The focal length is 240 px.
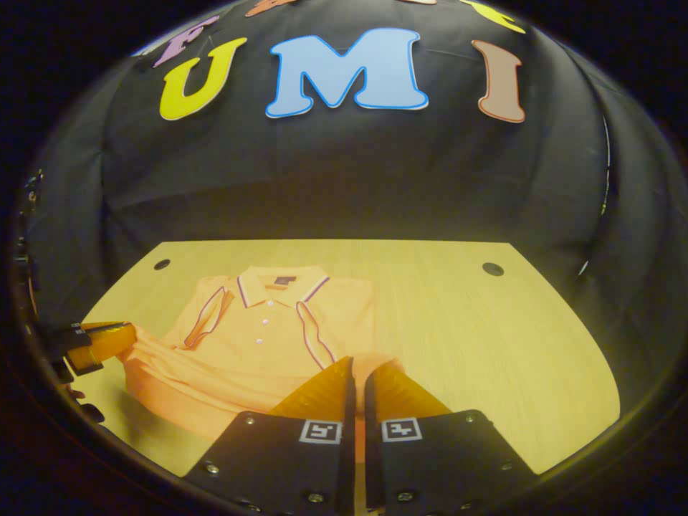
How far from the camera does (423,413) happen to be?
0.072m

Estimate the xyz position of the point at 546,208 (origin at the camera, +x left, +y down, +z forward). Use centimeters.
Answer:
(-54.4, -16.1, 42.5)

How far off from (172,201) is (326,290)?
0.555 m

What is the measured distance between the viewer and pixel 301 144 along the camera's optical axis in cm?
43.3

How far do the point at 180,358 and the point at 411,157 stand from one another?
22.81 inches

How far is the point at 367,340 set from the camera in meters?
0.298

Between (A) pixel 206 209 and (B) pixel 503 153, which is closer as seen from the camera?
(B) pixel 503 153

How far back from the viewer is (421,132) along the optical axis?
0.399 meters

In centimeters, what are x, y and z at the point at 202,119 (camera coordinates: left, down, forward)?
(36.7, -40.0, 39.0)

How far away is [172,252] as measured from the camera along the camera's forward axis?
0.536 m

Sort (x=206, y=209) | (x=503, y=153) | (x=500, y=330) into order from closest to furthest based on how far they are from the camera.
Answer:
(x=500, y=330) < (x=503, y=153) < (x=206, y=209)

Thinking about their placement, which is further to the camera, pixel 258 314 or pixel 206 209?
pixel 206 209

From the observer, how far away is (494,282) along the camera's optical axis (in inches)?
15.69

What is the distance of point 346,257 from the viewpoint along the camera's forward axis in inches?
19.57

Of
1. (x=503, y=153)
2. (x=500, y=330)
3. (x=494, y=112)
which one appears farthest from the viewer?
(x=503, y=153)

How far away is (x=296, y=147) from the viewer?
43.7cm

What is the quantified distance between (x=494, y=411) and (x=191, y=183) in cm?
80.8

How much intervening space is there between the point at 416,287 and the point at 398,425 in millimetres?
360

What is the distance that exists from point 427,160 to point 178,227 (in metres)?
0.716

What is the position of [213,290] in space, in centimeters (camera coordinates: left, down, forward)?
(23.7, 6.5, 36.4)

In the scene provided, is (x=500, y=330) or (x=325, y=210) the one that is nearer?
(x=500, y=330)

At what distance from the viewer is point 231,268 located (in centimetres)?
46.7

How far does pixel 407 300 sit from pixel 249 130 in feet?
1.737
